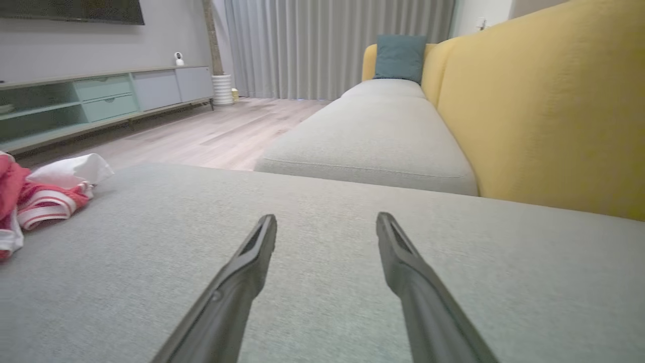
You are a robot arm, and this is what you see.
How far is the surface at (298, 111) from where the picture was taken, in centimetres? 290 centimetres
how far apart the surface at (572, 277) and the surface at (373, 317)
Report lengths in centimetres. 20 centimetres
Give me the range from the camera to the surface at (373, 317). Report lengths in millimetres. 189 millimetres
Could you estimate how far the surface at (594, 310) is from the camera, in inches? 7 inches
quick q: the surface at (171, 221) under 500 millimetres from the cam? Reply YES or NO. YES
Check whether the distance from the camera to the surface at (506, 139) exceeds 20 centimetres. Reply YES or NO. YES
